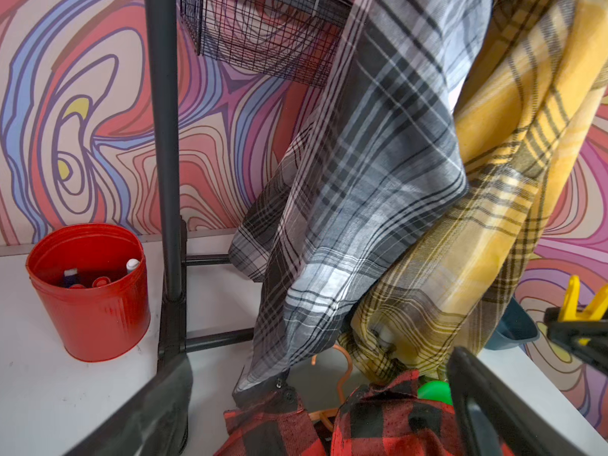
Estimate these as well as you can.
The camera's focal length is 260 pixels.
what depth is the spot at pixel (29, 211) at
Measure in cm. Digits only.
44.0
what is distance of the spot at pixel (217, 73) to the camera
Measure in cm. Digits only.
43.7
How far is the spot at pixel (300, 296) from where the picture was taken? Measure in cm. Digits only.
21.5
In this picture, how far from the camera is the spot at pixel (168, 182)? Measure in cm. Digits only.
28.6
distance camera the spot at pixel (299, 26)
Measure in cm. Digits only.
43.4
